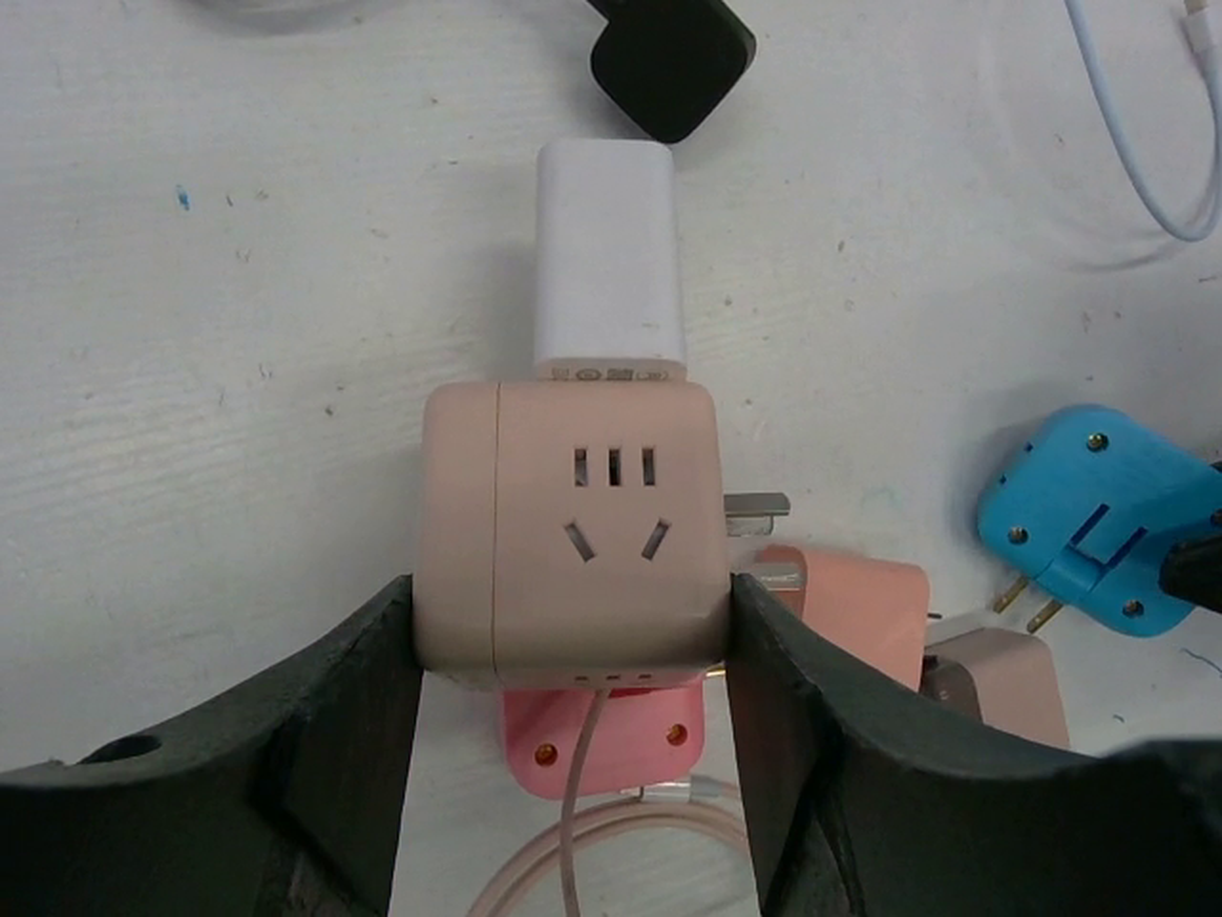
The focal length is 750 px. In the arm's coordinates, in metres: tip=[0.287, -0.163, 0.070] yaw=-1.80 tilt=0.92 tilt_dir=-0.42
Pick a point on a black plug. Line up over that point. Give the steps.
Black plug: at (669, 58)
Where the gripper would land: (582, 587)
Offset right in the picture ≈ 0.028 m
Offset up in the picture ≈ 0.132 m
Picture right, in the arm's axes = (cos(yaw), sin(yaw)) = (cos(-1.80), sin(-1.80)) = (-0.227, -0.974)
Picture up, in the arm's axes = (-sin(yaw), cos(yaw)) = (0.974, -0.227)
Move = offset right × picture right + offset up × picture up = 0.028 × (-0.227, -0.974) + 0.132 × (0.974, -0.227) = (0.122, -0.057) m
Target = tip + move = (0.287, -0.163) + (0.122, -0.057) = (0.409, -0.220) m
Length of the move = √(0.122² + (-0.057)²) = 0.135 m
Already lined up (within 0.02 m)? 0.135 ≥ 0.02, so no
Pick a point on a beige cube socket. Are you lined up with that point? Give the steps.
Beige cube socket: at (575, 526)
Where the gripper would land: (582, 587)
Offset right in the picture ≈ -0.005 m
Offset up in the picture ≈ 0.013 m
Picture right, in the arm's axes = (cos(yaw), sin(yaw)) = (cos(-1.80), sin(-1.80)) = (-0.227, -0.974)
Picture up, in the arm's axes = (-sin(yaw), cos(yaw)) = (0.974, -0.227)
Move = offset right × picture right + offset up × picture up = -0.005 × (-0.227, -0.974) + 0.013 × (0.974, -0.227) = (0.014, 0.002) m
Target = tip + move = (0.287, -0.163) + (0.014, 0.002) = (0.301, -0.161) m
Length of the move = √(0.014² + 0.002²) = 0.014 m
Lined up (within 0.02 m)? 0.014 < 0.02, so yes
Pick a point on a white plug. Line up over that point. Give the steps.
White plug: at (608, 258)
Where the gripper would land: (582, 587)
Offset right in the picture ≈ 0.005 m
Offset up in the picture ≈ 0.068 m
Picture right, in the arm's axes = (cos(yaw), sin(yaw)) = (cos(-1.80), sin(-1.80)) = (-0.227, -0.974)
Picture up, in the arm's axes = (-sin(yaw), cos(yaw)) = (0.974, -0.227)
Move = offset right × picture right + offset up × picture up = 0.005 × (-0.227, -0.974) + 0.068 × (0.974, -0.227) = (0.065, -0.020) m
Target = tip + move = (0.287, -0.163) + (0.065, -0.020) = (0.352, -0.183) m
Length of the move = √(0.065² + (-0.020)²) = 0.068 m
Already lined up (within 0.02 m)? 0.068 ≥ 0.02, so no
